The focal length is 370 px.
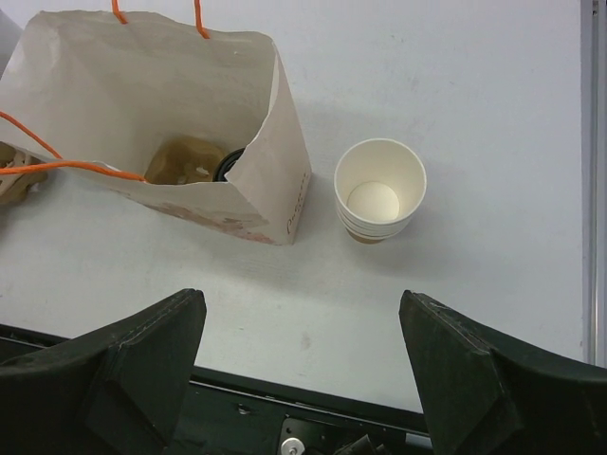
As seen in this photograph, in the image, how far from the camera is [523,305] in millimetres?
457

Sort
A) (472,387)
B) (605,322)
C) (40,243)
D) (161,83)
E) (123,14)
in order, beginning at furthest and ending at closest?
(40,243), (605,322), (161,83), (123,14), (472,387)

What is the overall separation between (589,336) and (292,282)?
0.365 m

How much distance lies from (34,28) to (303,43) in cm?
38.2

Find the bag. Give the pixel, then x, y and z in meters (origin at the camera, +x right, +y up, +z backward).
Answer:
(142,95), at (-0.176, 0.145, -0.411)

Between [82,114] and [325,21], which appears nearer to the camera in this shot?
[82,114]

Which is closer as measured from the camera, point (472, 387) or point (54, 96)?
point (472, 387)

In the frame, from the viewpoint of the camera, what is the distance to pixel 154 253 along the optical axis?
0.524m

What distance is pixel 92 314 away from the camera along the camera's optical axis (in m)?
0.512

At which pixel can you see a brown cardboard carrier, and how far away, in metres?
(182, 161), 0.538 metres

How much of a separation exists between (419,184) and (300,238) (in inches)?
7.79

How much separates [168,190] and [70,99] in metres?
0.161

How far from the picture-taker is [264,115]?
387mm

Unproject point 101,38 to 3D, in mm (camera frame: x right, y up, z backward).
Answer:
(-175, 165, -323)

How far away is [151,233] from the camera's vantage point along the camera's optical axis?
1.744 ft

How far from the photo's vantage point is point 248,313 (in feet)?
1.607

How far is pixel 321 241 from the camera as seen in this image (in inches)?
19.81

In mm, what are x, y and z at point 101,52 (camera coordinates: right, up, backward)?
(-184, 160, -341)

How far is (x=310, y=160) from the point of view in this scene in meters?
0.533
